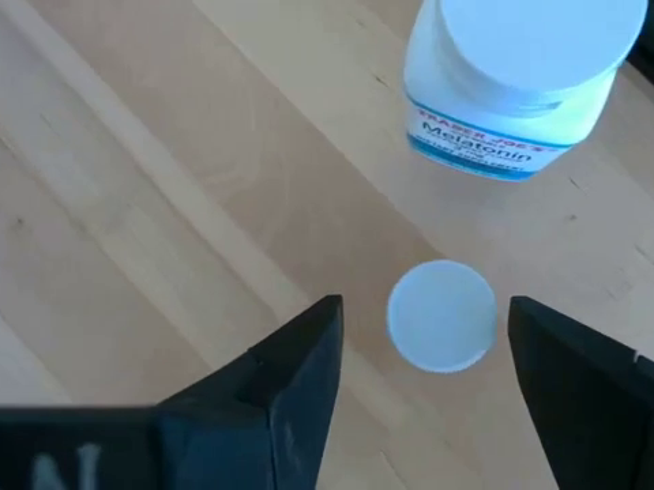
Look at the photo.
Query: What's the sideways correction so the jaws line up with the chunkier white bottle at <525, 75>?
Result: Right 1.5 centimeters.
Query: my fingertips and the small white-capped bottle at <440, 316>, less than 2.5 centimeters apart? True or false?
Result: True.
